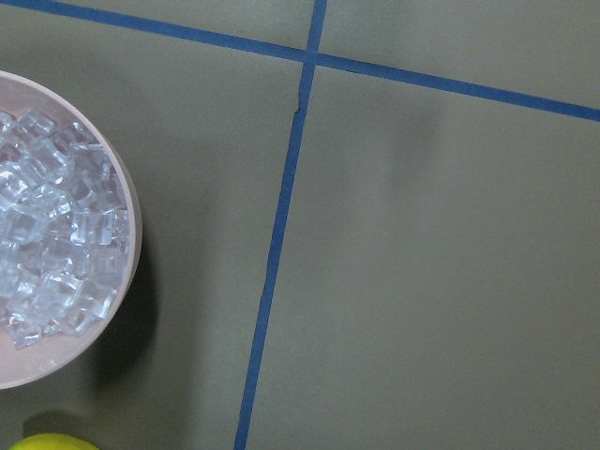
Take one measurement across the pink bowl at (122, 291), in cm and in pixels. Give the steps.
Real size ≈ 15.7 cm
Edge pixels: (70, 104), (70, 361)
Size in pixels = 361 − 104 = 257 px
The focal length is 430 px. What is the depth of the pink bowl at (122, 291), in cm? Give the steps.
Depth = focal length × real size ÷ size in pixels = 430 × 15.7 ÷ 257 = 26.3 cm
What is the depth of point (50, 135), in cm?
30.6
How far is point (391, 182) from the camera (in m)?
0.37
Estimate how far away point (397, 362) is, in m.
0.38
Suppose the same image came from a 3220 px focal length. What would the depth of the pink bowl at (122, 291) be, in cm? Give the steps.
Depth = focal length × real size ÷ size in pixels = 3220 × 15.7 ÷ 257 = 196.7 cm
